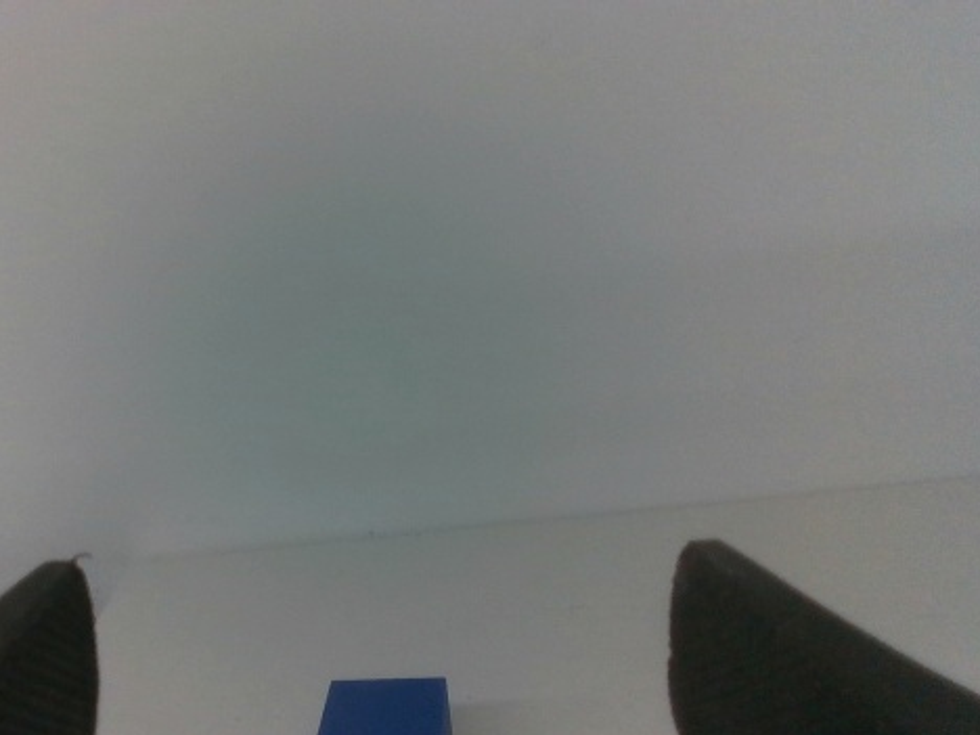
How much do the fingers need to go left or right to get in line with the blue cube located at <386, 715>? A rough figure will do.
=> 1cm right
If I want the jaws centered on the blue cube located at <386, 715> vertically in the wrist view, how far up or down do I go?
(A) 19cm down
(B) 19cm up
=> (A)
